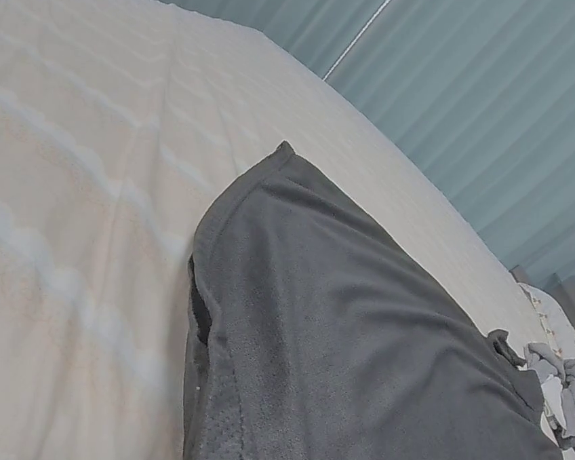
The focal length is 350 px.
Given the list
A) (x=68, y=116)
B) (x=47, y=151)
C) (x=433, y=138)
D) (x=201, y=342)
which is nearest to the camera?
(x=201, y=342)

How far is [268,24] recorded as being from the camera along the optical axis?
4.969 ft

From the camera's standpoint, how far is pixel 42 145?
0.18 m

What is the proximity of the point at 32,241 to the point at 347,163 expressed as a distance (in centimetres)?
51.5

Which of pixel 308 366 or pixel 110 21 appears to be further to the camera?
pixel 110 21

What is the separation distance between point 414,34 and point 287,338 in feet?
5.27

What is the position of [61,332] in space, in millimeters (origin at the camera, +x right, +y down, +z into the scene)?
(-89, 38, 116)

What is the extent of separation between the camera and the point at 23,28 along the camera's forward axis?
273 millimetres

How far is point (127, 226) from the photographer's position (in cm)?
17.9

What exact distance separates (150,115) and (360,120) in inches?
37.70

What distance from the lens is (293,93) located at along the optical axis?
28.91 inches

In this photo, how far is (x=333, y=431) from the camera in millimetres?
172

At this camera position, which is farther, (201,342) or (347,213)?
(347,213)

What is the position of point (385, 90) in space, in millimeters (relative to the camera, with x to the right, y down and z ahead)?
(430, -603, 1542)

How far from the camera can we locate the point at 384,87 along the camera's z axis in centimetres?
153.9

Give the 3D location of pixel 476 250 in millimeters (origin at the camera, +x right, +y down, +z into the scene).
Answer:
(579, 42, 1060)

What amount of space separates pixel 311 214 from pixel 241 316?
0.550 ft

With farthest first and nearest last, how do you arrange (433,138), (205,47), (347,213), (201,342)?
(433,138) > (205,47) > (347,213) > (201,342)

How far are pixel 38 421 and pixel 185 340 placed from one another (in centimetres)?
7.7

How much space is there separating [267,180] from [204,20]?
28.59 inches

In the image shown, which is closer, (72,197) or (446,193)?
(72,197)

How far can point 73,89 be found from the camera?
244mm

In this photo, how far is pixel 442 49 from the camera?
1432mm
